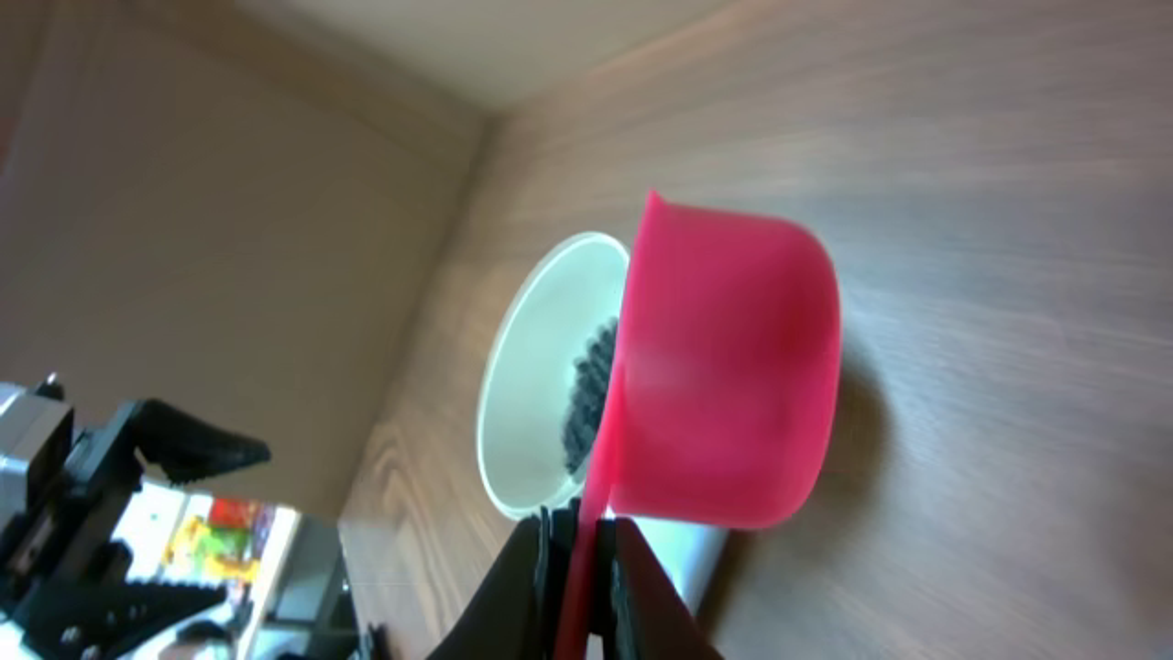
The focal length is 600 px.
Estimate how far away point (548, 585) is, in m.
0.081
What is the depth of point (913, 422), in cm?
26.4
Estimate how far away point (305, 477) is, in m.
1.046
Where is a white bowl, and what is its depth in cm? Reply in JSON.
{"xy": [569, 301], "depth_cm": 41.0}
